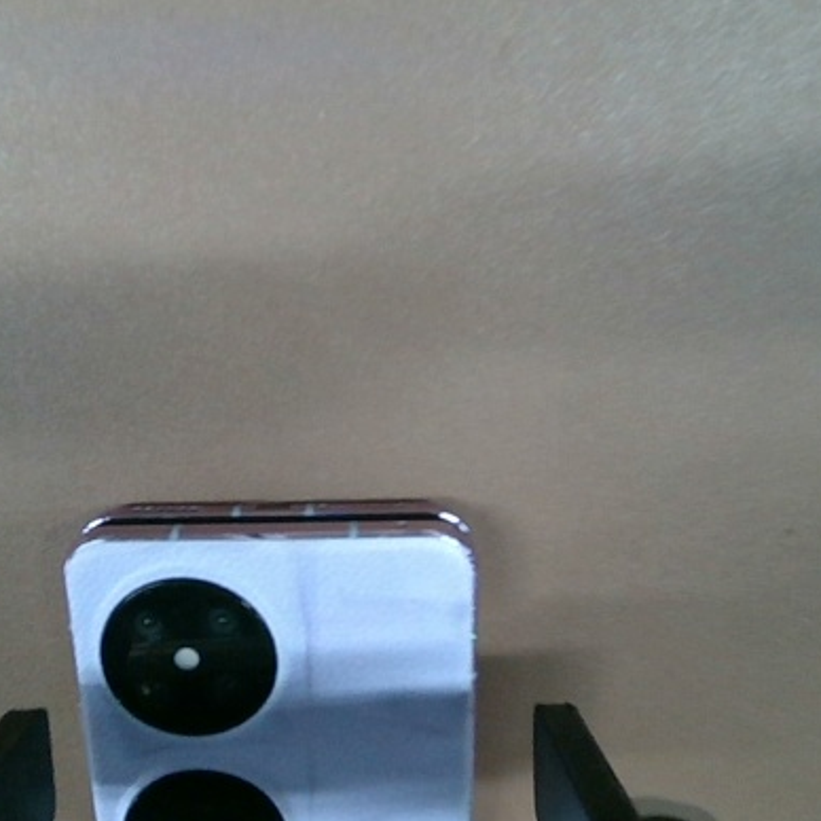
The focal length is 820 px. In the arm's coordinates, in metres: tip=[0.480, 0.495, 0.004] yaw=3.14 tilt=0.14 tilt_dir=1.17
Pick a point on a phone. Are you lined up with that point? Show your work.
Phone: at (274, 726)
Where the gripper would land: (293, 720)
Gap right in the image ≈ -0.001 m
Gap up in the image ≈ 0.009 m
Image right, in the arm's axes = (cos(yaw), sin(yaw)) = (cos(3.14), sin(3.14)) = (-1.000, 0.002)
Image up, in the arm's axes = (-sin(yaw), cos(yaw)) = (-0.002, -1.000)
Move = gap right · image right + gap up · image up = -0.001 · (-1.000, 0.002) + 0.009 · (-0.002, -1.000) = (0.001, -0.009) m
Target = tip + move = (0.480, 0.495) + (0.001, -0.009) = (0.481, 0.486) m
Distance to move = √(0.001² + (-0.009)²) = 0.009 m
Lined up (within 0.02 m)? 0.009 < 0.02, so yes
